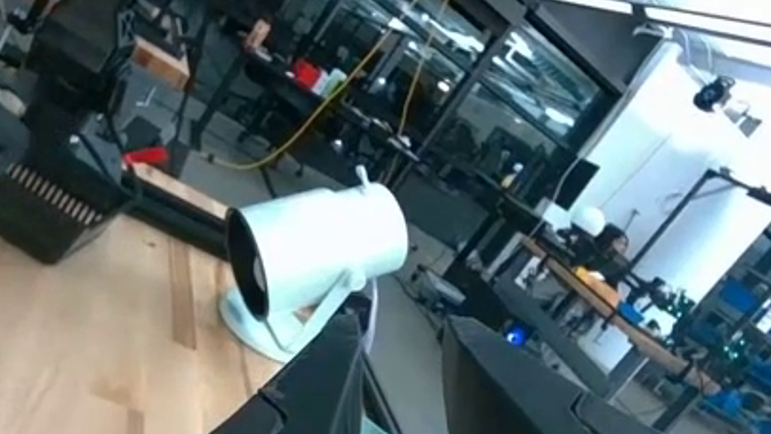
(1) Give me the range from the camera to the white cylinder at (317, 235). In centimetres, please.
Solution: 54.9
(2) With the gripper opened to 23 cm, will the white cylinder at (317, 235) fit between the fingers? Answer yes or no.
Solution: yes
